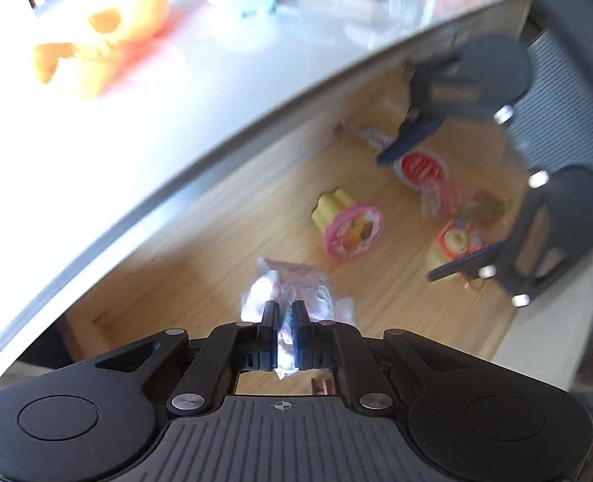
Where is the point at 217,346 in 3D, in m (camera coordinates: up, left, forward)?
(-0.030, 0.022, 0.086)

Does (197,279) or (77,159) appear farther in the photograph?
(197,279)

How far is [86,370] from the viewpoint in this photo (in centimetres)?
6.2

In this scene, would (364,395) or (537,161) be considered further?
(537,161)

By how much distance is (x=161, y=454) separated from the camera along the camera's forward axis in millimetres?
43

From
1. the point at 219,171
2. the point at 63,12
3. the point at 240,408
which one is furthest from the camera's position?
the point at 63,12

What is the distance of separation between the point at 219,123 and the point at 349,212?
167 millimetres

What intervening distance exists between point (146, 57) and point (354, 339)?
7.07 inches

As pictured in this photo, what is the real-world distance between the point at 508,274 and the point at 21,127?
29.8cm

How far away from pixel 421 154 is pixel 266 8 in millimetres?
218

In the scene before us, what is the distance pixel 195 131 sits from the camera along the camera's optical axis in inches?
4.66

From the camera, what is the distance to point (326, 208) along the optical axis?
0.923ft

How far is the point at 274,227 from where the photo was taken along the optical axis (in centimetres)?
27.8

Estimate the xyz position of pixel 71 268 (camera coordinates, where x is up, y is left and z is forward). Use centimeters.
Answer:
(-1.0, 8.0, 9.3)

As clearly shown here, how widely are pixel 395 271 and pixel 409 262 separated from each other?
16 mm

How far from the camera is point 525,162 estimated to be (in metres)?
0.13

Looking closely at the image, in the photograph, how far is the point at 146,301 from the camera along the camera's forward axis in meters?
0.25

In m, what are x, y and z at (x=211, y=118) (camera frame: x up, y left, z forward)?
(0.051, 0.035, 0.122)

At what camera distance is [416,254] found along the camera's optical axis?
0.27 meters

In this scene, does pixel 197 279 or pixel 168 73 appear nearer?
pixel 168 73

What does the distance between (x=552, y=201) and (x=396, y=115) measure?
0.822 ft

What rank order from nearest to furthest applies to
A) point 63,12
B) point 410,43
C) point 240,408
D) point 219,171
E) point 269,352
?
point 240,408 < point 269,352 < point 219,171 < point 410,43 < point 63,12

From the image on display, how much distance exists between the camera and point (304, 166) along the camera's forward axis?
0.31 m
